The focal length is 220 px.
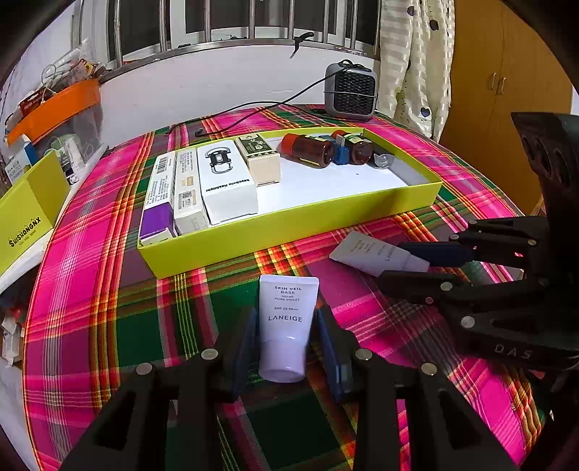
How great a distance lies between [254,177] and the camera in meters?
0.20

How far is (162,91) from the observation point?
1.532ft

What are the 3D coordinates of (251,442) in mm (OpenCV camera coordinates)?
(-18, 97, 83)

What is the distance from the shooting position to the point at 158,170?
0.18 m

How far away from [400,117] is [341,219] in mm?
959

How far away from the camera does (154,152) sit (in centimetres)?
31.5

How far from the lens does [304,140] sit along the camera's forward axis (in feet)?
0.75

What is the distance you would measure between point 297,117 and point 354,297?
42.7cm

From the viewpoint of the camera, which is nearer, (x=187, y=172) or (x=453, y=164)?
(x=187, y=172)

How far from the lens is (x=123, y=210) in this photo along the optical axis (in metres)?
0.20

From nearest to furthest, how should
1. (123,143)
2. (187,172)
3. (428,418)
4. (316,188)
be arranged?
(428,418), (187,172), (316,188), (123,143)

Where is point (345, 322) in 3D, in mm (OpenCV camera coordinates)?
(36, 42, 129)

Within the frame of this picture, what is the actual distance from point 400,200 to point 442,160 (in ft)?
0.88

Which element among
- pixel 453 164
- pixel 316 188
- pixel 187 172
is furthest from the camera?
pixel 453 164

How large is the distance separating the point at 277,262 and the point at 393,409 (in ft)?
0.40

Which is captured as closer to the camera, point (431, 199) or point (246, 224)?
point (246, 224)

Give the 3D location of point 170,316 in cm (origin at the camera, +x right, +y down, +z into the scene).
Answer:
(-7.7, 4.1, 12.8)

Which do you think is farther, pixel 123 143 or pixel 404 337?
pixel 123 143

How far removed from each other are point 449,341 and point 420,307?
0.116ft

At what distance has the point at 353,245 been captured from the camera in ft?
0.52

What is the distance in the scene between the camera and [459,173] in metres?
0.29

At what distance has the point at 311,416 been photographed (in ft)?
0.31

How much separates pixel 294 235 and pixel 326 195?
70 millimetres
